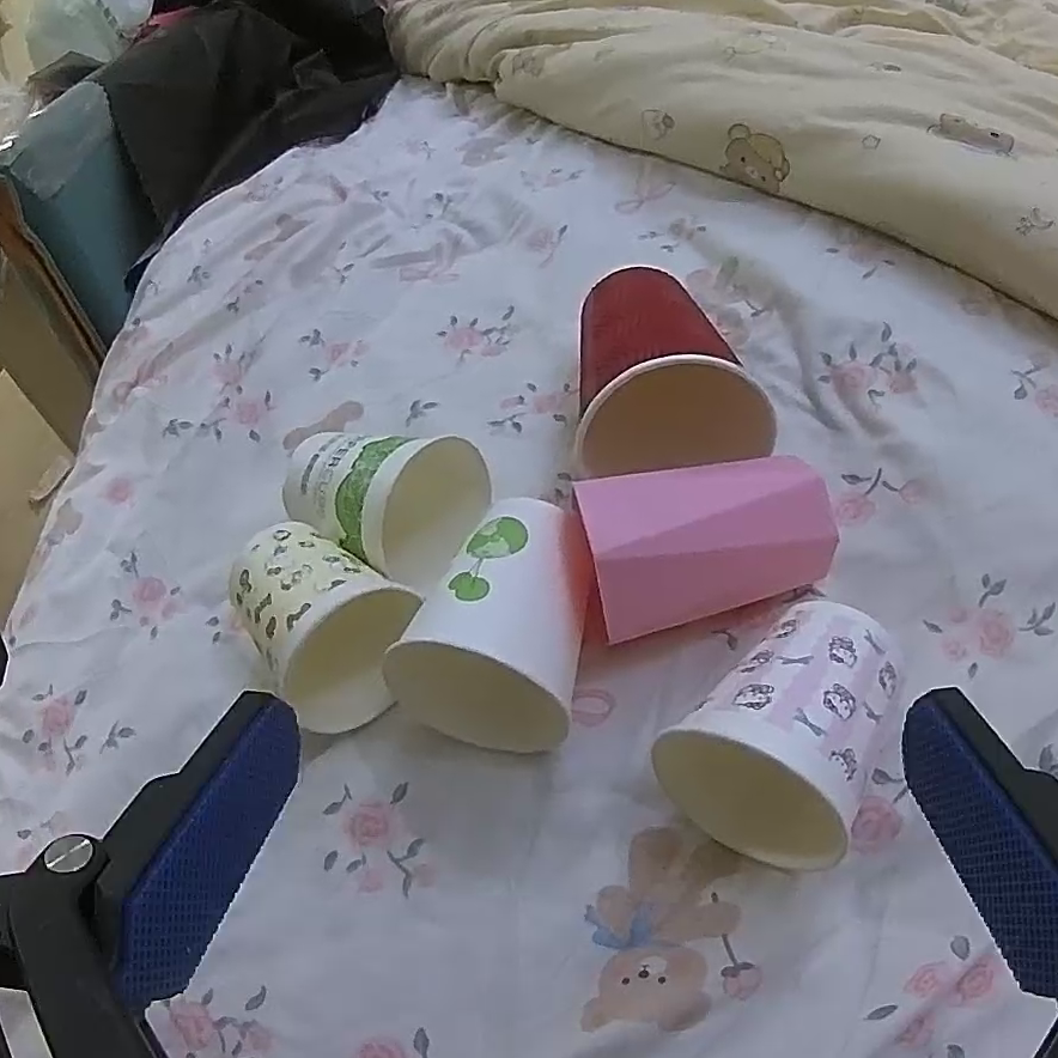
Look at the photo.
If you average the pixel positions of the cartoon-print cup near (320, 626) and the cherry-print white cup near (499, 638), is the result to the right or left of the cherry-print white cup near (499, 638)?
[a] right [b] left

b

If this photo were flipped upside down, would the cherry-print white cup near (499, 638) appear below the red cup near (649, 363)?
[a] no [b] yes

a

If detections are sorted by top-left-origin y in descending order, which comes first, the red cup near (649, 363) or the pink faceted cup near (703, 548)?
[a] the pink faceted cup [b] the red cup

a

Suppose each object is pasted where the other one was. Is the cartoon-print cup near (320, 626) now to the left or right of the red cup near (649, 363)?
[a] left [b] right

b

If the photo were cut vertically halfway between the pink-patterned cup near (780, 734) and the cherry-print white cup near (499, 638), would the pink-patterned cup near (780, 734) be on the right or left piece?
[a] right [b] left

a

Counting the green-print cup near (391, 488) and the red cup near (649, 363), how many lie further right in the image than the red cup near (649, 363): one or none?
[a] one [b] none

b

